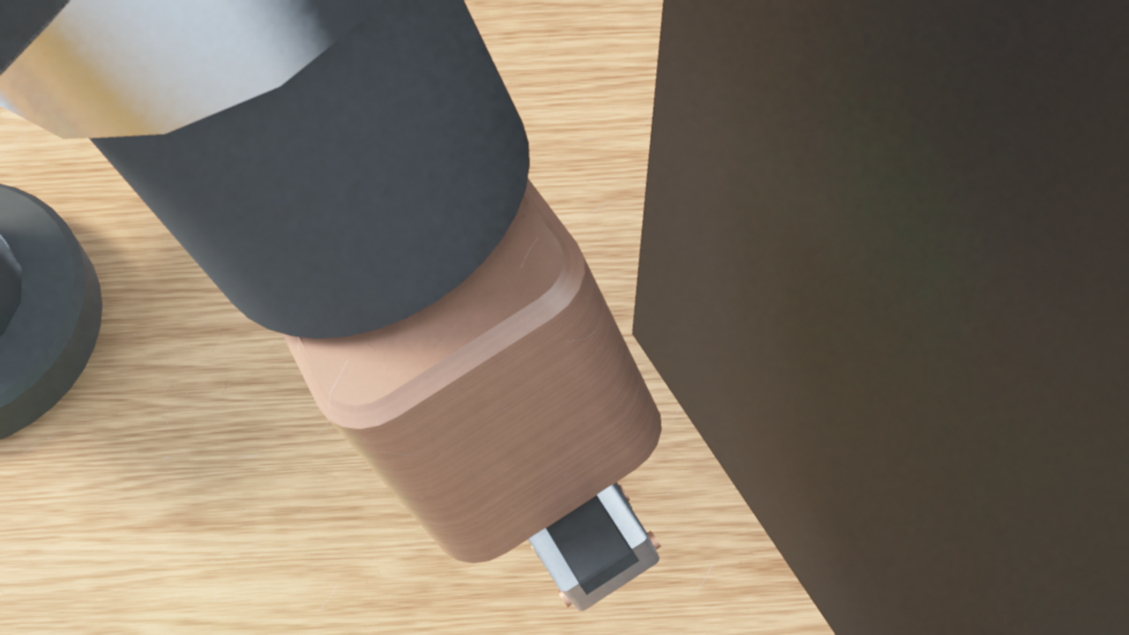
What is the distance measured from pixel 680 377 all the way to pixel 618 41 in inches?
12.57

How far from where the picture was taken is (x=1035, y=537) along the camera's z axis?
0.995 ft

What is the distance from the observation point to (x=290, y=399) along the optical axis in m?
0.664

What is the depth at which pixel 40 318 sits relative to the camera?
64.5 centimetres

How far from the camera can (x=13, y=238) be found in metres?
0.664

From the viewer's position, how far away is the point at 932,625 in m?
0.385

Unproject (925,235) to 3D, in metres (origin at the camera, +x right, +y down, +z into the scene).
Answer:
(0.075, -0.017, 0.283)

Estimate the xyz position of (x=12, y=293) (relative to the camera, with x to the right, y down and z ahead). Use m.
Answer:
(-0.260, -0.011, 0.639)

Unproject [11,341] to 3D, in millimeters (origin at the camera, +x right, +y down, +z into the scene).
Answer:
(-260, 11, 639)

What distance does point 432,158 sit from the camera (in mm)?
223

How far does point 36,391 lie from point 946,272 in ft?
1.596

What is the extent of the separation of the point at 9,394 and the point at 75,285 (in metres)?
0.061

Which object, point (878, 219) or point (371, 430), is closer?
point (371, 430)

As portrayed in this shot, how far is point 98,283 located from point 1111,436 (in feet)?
1.794

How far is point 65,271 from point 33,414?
70 mm

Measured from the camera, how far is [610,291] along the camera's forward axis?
68.9 centimetres

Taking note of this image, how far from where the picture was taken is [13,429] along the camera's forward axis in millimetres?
649

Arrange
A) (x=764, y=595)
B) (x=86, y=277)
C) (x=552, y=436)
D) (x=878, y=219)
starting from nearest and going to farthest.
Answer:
1. (x=552, y=436)
2. (x=878, y=219)
3. (x=764, y=595)
4. (x=86, y=277)

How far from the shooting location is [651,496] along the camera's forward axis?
641 mm

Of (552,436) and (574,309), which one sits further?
(552,436)

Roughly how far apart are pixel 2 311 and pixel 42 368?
0.106ft

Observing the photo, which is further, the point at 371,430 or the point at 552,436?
the point at 552,436

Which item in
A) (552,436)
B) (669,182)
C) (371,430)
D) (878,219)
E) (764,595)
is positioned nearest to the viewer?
(371,430)
